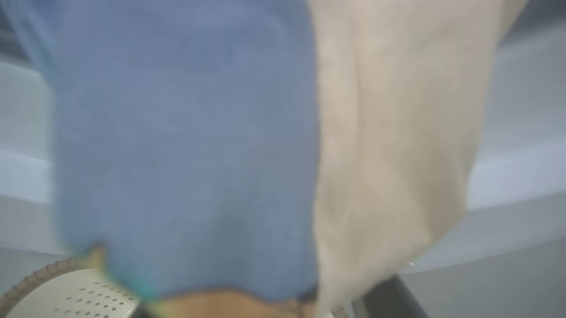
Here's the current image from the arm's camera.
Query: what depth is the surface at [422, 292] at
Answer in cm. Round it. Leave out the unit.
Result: 30
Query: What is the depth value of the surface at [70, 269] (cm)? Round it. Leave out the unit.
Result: 16
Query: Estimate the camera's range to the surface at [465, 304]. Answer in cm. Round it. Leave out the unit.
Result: 29
